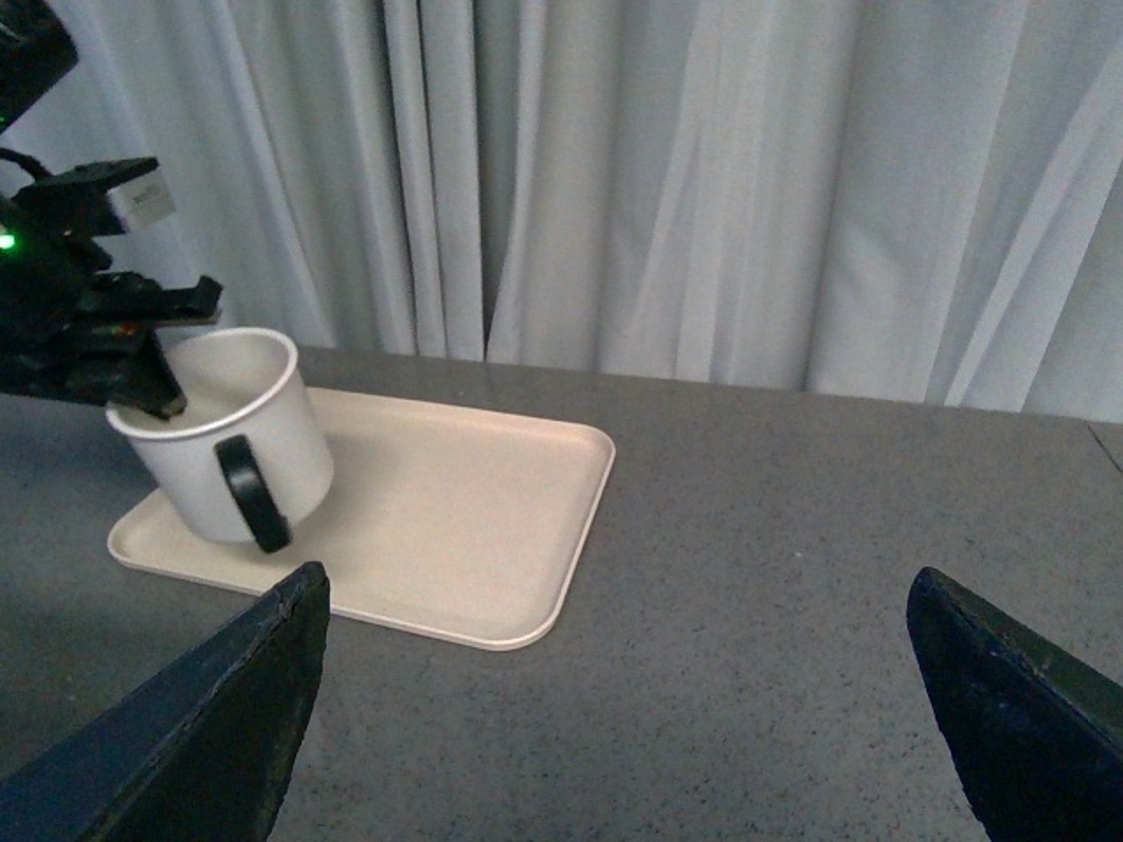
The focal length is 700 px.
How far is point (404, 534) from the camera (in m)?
0.47
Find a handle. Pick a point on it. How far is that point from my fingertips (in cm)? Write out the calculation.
Where the fingertips would meet: at (616, 586), depth ≈ 10.0 cm
Handle: at (243, 478), depth ≈ 34.2 cm
Forward = object depth - fingertip depth = 34.2 - 10.0 = 24.2 cm
Right of the fingertips ≈ -16.5 cm
Down from the fingertips ≈ 0.1 cm
Distance = √(forward² + right² + down²) = √(24.2² + (-16.5)² + 0.1²) = 29.3 cm
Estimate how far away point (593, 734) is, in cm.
34.5
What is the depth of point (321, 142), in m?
0.62
